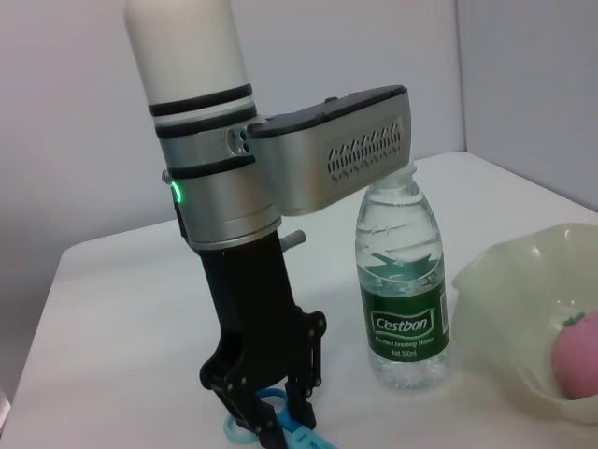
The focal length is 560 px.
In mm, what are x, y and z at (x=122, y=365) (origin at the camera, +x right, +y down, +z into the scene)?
(-158, 121, 495)

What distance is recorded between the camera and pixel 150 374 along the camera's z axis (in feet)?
1.56

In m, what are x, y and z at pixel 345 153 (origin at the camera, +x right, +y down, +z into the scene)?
(0.020, -0.036, 0.281)

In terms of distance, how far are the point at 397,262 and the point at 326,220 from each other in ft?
1.14

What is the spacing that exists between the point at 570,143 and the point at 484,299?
0.29 m

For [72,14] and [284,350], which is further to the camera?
[72,14]

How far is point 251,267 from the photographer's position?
0.31 m

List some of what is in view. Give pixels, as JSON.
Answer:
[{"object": "clear water bottle", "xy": [404, 291]}]

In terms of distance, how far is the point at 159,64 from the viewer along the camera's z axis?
0.27 meters

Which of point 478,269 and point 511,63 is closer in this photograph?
point 478,269

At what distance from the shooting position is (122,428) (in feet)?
1.38

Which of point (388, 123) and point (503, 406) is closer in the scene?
point (388, 123)

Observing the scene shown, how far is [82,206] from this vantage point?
0.78m

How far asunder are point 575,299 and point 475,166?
1.225 feet

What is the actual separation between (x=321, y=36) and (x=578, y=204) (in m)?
0.39

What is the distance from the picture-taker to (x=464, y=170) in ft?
2.59

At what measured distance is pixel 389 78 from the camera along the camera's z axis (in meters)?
0.81

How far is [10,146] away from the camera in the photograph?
73.2cm
